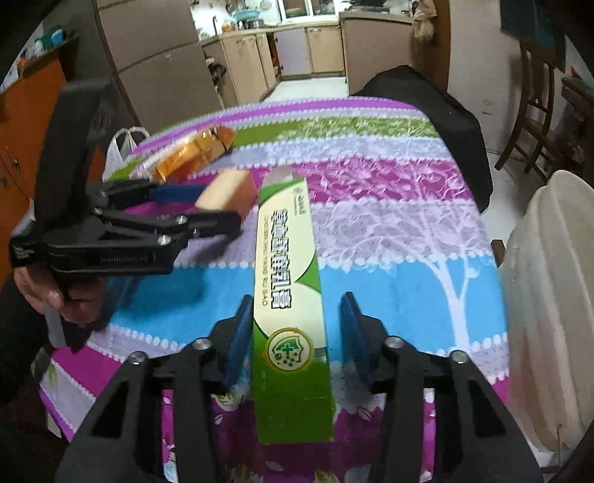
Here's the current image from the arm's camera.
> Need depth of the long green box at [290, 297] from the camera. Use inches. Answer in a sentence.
The distance between the lens and the long green box at [290, 297] is 4.5 in.
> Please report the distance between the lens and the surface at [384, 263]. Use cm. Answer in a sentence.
Relative to the camera, the surface at [384, 263] sits at a depth of 14.0 cm.
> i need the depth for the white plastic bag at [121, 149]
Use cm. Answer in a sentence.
From where the picture was taken, the white plastic bag at [121, 149] is about 54.4 cm away.
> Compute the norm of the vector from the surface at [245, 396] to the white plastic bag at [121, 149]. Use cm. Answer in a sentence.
The straight-line distance between the surface at [245, 396] and the white plastic bag at [121, 149] is 83.4 cm.
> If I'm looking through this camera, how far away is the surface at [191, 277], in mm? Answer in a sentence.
Looking through the camera, the surface at [191, 277] is about 156 mm away.
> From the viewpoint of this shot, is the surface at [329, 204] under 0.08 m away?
No.
